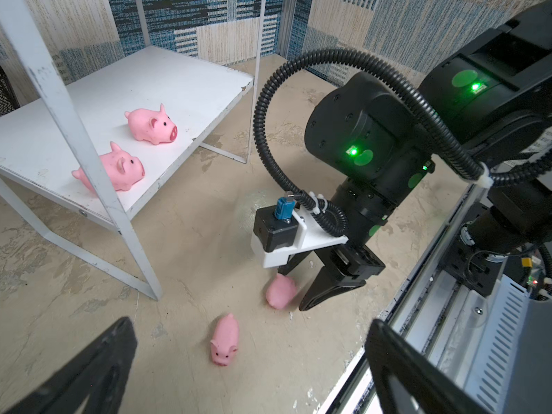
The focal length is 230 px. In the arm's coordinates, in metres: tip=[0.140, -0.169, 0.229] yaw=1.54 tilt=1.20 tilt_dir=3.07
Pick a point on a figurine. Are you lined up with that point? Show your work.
Figurine: pixel (281, 292)
Spot straight below the gripper: (234, 390)
Offset right in the picture: about 0.058 m
Offset up in the picture: about 0.096 m
Picture right, in the arm's axes = (cos(yaw), sin(yaw)) = (cos(1.54), sin(1.54)) = (0.031, 1.000)
Picture up, in the arm's axes = (-sin(yaw), cos(yaw)) = (-1.000, 0.031)
Move = offset right * picture right + offset up * picture up = 0.058 * (0.031, 1.000) + 0.096 * (-1.000, 0.031) = (-0.094, 0.061) m
Goal = tip + move = (0.140, -0.169) + (-0.094, 0.061) = (0.046, -0.108) m
Distance to move = sqrt((-0.094)^2 + 0.061^2) = 0.112 m
Lined up (within 0.02 m)? 0.112 >= 0.02, so no
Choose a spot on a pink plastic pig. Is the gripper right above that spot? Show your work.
Pink plastic pig: pixel (152, 127)
Spot straight below the gripper: (234, 390)
Offset right in the picture: about -0.093 m
Offset up in the picture: about 0.178 m
Picture right, in the arm's axes = (cos(yaw), sin(yaw)) = (cos(1.54), sin(1.54)) = (0.031, 1.000)
Picture up, in the arm's axes = (-sin(yaw), cos(yaw)) = (-1.000, 0.031)
Move = offset right * picture right + offset up * picture up = -0.093 * (0.031, 1.000) + 0.178 * (-1.000, 0.031) = (-0.181, -0.087) m
Goal = tip + move = (0.140, -0.169) + (-0.181, -0.087) = (-0.041, -0.256) m
Distance to move = sqrt((-0.181)^2 + (-0.087)^2) = 0.201 m
Lined up (within 0.02 m)? 0.201 >= 0.02, so no
